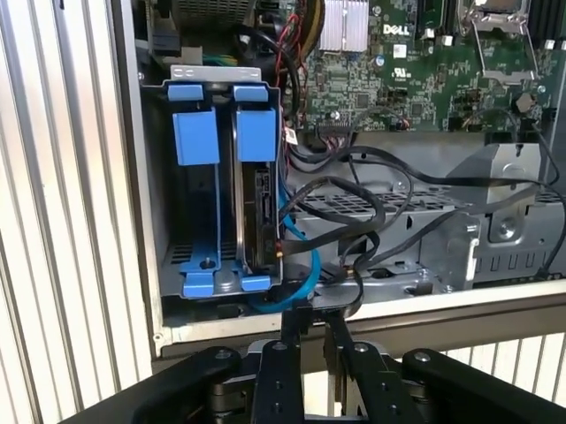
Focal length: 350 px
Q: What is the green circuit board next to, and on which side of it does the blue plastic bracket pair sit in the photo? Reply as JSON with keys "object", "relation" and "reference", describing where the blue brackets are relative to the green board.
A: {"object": "blue plastic brackets", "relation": "to the left of", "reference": "green circuit board"}
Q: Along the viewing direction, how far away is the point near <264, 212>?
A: 0.198 m
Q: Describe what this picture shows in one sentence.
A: A black gripper reaches toward the inside of a Dell computer chassis that holds blue plastic brackets, loose cables and a green circuit board.
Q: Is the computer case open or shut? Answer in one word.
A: Open
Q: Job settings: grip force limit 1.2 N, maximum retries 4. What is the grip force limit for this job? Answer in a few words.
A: 1.2 N
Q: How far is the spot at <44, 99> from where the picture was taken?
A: 0.283 m
